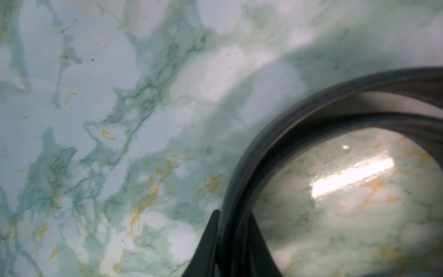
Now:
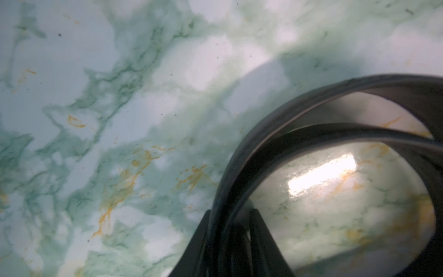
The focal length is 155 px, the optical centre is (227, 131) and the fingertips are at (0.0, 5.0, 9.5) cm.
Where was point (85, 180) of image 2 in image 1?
[118, 186]
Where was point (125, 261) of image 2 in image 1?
[153, 261]
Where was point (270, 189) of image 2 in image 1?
[289, 199]
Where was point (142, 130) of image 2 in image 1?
[163, 141]
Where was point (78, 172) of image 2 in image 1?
[112, 179]
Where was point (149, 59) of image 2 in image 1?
[166, 74]
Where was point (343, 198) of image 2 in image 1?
[374, 212]
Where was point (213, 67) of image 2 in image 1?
[226, 78]
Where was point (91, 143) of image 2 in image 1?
[121, 154]
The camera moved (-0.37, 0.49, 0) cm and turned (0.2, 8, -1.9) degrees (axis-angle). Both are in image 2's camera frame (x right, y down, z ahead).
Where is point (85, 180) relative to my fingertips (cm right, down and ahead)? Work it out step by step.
In image 1: (118, 186)
Lens distortion: small
Without the rotation = (118, 186) rotated by (-0.2, -8, 1.9) degrees = (80, 189)
Parallax in y = 189 - 180 = 9 px, too small to triangulate
Depth ~ 9.6 cm
Right of the camera ~ -8.8 cm
Down from the camera ~ 2.9 cm
Offset = (right, down, depth) - fingertips = (-8.8, 2.9, 9.6) - (0.0, 5.0, 9.5) = (-8.8, -2.1, 0.1) cm
Would the fingertips close on that exact spot? no
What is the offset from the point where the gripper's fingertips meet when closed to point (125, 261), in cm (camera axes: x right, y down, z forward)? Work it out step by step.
In image 1: (153, 261)
Lens distortion: small
Without the rotation = (153, 261) rotated by (-0.2, -8, 1.9) degrees = (119, 270)
Parallax in y = 270 - 261 = 9 px, too small to triangulate
Depth ~ 10.4 cm
Right of the camera ~ -6.9 cm
Down from the camera ~ 8.2 cm
Offset = (right, down, depth) - fingertips = (-6.9, 8.2, 10.4) - (0.0, 5.0, 9.5) = (-6.9, 3.2, 0.9) cm
Would the fingertips close on that exact spot? no
